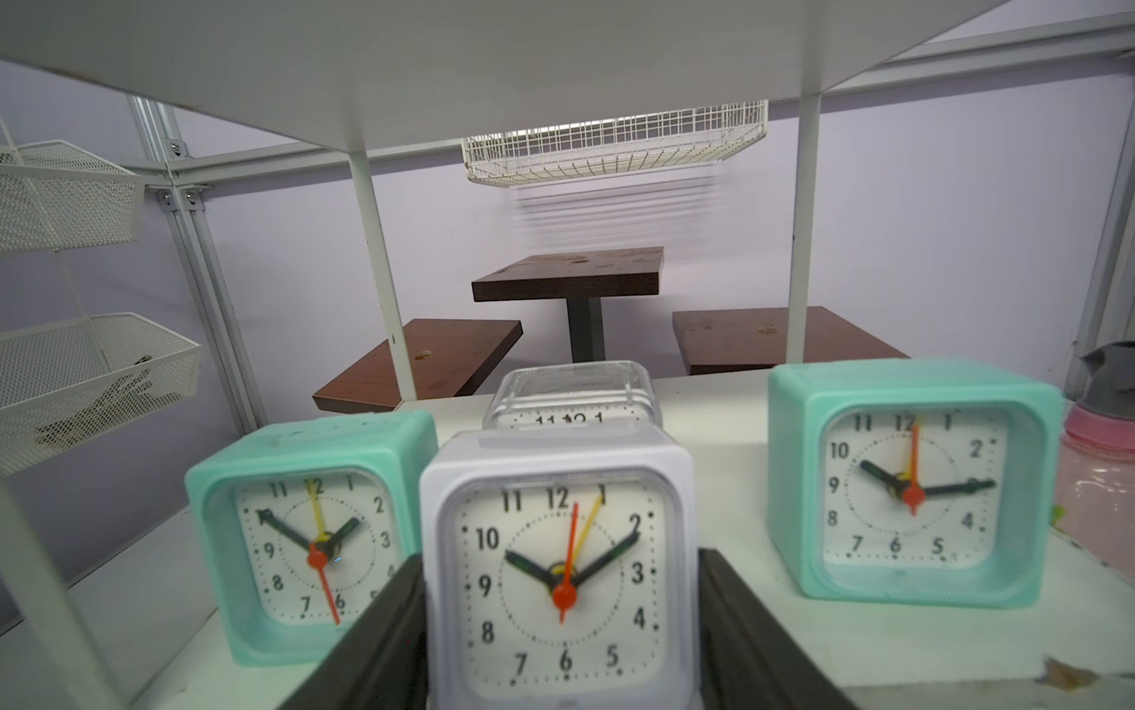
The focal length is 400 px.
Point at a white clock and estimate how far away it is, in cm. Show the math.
Location: (561, 541)
Endpoints: (425, 571), (696, 565)
Apparent size = sqrt((696 - 425)^2 + (571 - 565)^2) = 271 px
Real size: about 5.7 cm
Distance from the camera = focal length * real size / apparent size = 400 * 5.7 / 271 = 8.4 cm
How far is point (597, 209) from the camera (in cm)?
51.7
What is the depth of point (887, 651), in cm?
10.6
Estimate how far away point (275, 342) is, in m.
0.64
